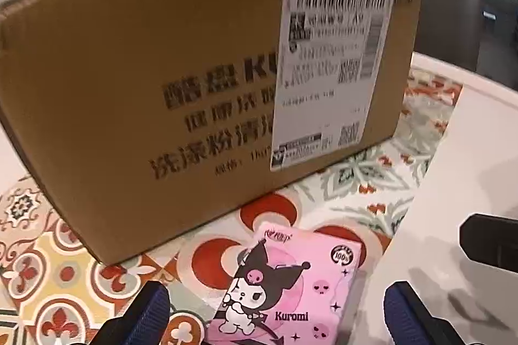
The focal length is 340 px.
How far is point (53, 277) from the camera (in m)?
0.173
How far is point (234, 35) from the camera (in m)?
0.126
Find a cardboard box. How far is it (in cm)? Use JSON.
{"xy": [112, 69], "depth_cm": 10.8}
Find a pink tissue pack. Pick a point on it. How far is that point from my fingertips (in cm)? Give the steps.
Where the fingertips would meet: at (276, 285), depth ~ 13.1 cm
Pink tissue pack: at (275, 322), depth ~ 12.9 cm
Forward = object depth - fingertip depth = 12.9 - 13.1 = -0.2 cm
Right of the fingertips ~ 0.0 cm
Down from the fingertips ~ 1.6 cm
Straight-line distance = sqrt(forward**2 + right**2 + down**2) = sqrt((-0.2)**2 + 0.0**2 + 1.6**2) = 1.6 cm
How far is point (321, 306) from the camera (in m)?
0.133
